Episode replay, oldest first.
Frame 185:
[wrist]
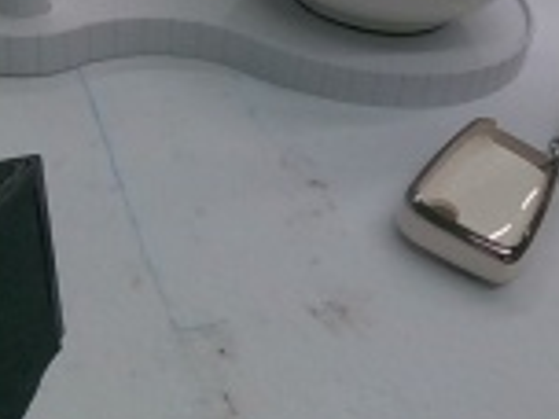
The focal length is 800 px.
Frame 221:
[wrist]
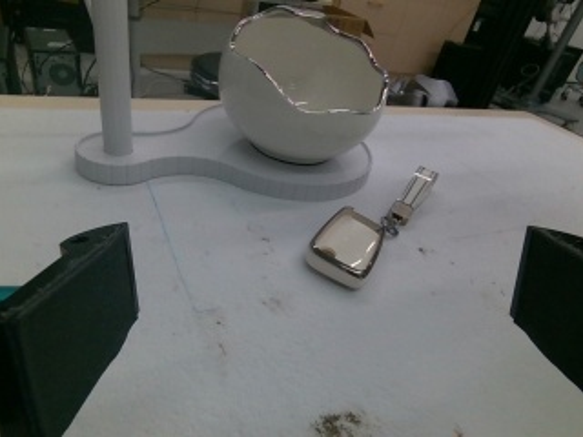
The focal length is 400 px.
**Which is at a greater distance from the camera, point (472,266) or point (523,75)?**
Point (523,75)

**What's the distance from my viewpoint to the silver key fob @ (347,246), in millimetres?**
249 millimeters

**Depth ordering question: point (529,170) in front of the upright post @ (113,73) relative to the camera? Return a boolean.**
False

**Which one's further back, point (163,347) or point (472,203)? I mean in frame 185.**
Point (472,203)

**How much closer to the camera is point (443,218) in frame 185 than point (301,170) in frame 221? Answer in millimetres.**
87 millimeters

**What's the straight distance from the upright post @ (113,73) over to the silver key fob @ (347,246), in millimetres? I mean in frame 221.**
187 millimeters

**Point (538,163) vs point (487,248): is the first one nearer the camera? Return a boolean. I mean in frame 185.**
False

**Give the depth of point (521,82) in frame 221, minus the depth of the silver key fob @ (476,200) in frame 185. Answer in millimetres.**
3230 millimeters

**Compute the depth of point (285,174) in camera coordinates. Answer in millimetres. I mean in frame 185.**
265 millimeters

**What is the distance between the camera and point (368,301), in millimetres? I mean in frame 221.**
234 millimeters

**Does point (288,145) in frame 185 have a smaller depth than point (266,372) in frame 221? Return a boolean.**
False

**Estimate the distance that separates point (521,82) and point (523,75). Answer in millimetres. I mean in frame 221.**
60 millimeters

